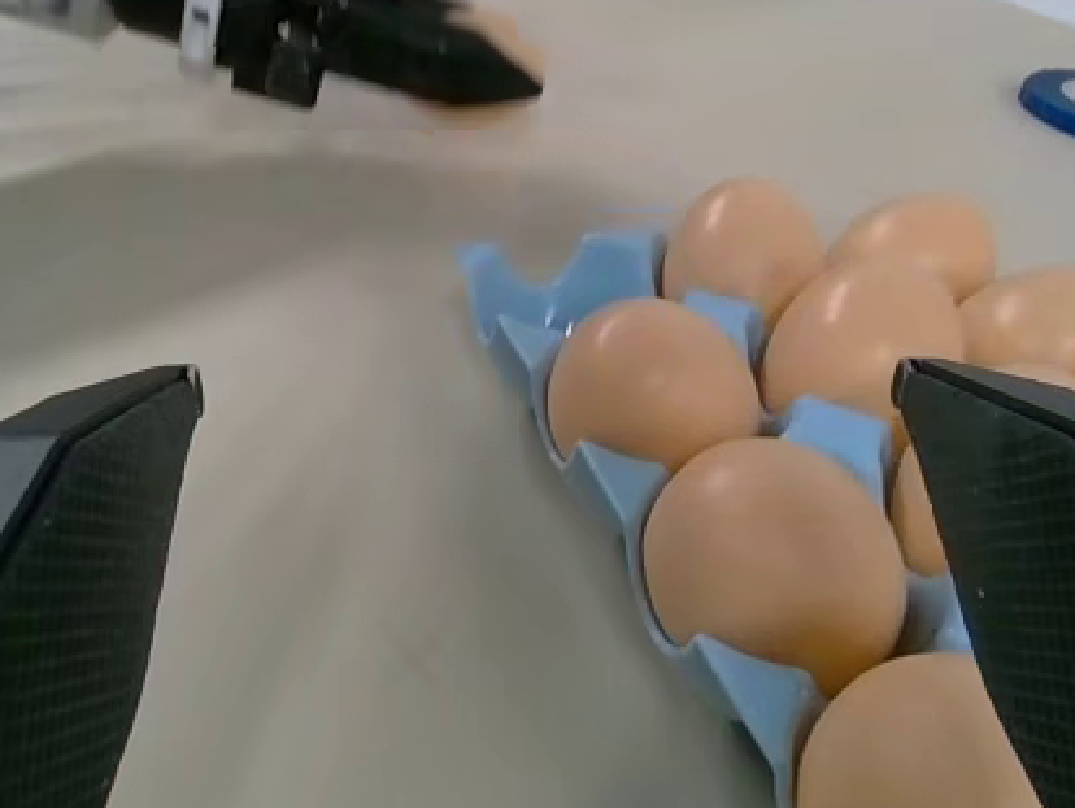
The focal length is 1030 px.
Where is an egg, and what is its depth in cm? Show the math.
Position in the image: (772, 559)
Endpoints: (652, 514), (905, 601)
Span in the image = sqrt((905 - 652)**2 + (601 - 514)**2) = 268 px
True span ~ 4.3 cm
Depth = focal length * true span / span in the image = 1030 * 4.3 / 268 = 16.5 cm
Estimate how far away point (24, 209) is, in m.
0.32
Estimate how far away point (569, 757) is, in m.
0.17
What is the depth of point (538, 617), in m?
0.20
